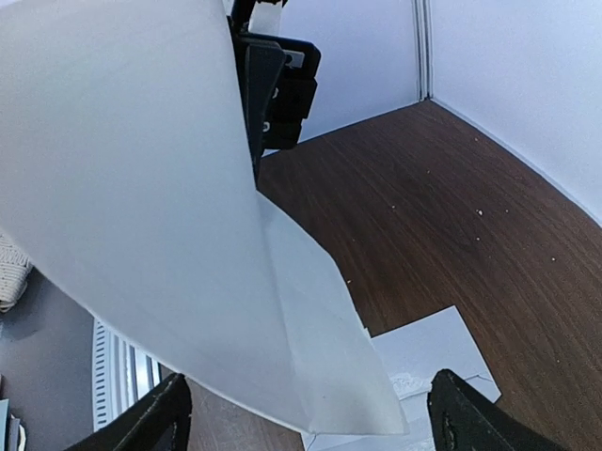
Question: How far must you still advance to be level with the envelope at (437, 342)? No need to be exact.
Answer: Estimated 7 inches.

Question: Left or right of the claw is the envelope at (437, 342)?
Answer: The envelope at (437, 342)? right.

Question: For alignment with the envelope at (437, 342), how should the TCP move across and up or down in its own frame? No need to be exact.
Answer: It's 6 inches to the right and 7 inches down.

